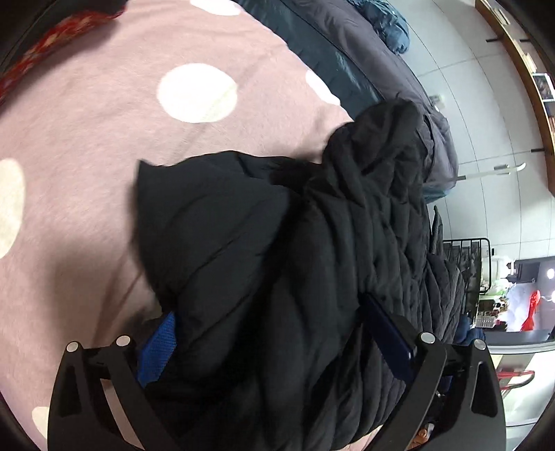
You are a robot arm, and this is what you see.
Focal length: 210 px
Depth to the spot at (208, 271), please. Tell me briefly. Somewhere near 3.5 in.
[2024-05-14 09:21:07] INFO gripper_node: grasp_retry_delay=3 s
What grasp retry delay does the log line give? 3 s
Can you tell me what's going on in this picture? Your black gripper is over a crumpled piece of dark fabric lying on a pink dotted cloth, with a pale tiled floor and some household items off to the right.
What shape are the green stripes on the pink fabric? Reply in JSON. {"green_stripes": false, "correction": "The pink fabric has pale round dots, not green stripes."}
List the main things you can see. Black fabric, pink dotted fabric, gripper fingers, tiled floor, wire basket
distance the spot at (131, 121) and the spot at (208, 271)
Tell me briefly. About 4.5 in apart.
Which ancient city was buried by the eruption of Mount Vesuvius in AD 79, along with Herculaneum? Pompeii
Estimate how far from the lens the point located at (277, 263) is. Tell me briefly. 3.9 in, roughly.
